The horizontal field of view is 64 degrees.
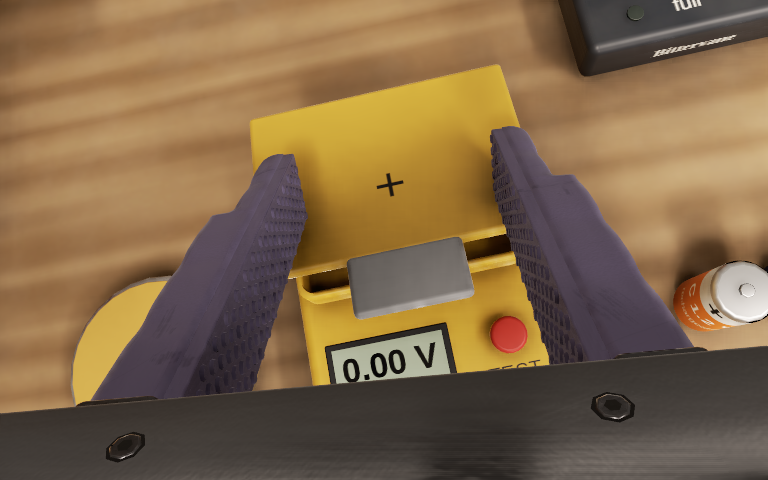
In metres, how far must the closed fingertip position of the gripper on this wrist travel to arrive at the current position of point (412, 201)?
0.01

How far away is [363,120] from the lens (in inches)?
9.13

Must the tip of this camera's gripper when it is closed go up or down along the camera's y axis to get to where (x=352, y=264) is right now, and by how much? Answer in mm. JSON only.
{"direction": "down", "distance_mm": 30}

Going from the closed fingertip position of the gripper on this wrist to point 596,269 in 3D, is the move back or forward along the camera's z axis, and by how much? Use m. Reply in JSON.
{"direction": "back", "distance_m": 0.091}

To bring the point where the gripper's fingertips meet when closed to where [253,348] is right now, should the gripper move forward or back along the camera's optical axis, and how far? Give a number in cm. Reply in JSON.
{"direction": "back", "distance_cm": 7.0}

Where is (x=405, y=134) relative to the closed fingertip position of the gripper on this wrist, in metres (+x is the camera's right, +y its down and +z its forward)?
(0.004, -0.017, 0.019)

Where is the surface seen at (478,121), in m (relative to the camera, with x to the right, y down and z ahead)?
(0.034, -0.043, 0.224)

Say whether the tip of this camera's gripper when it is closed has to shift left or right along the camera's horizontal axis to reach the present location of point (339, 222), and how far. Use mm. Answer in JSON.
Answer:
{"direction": "left", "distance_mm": 19}

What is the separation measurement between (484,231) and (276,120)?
9.3cm

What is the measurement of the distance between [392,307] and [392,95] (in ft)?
0.28

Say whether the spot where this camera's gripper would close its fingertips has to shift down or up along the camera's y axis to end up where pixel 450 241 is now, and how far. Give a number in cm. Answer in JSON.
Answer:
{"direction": "down", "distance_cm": 2.3}

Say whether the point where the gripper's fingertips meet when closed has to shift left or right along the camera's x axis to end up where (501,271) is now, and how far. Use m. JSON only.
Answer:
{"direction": "right", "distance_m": 0.049}

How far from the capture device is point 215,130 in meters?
0.34

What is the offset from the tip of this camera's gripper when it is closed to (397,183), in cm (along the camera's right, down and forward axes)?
(0.1, 0.2, 1.0)

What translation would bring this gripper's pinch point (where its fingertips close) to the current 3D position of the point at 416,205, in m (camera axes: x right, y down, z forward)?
(0.007, 0.010, 0.006)

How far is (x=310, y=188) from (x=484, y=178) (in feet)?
0.20

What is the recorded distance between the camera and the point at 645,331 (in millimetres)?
98

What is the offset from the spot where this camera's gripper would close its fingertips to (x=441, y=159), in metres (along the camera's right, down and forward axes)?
(0.017, -0.007, 0.012)

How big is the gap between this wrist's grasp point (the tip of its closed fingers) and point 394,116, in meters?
0.03

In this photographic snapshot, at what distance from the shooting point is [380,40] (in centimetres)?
34.2
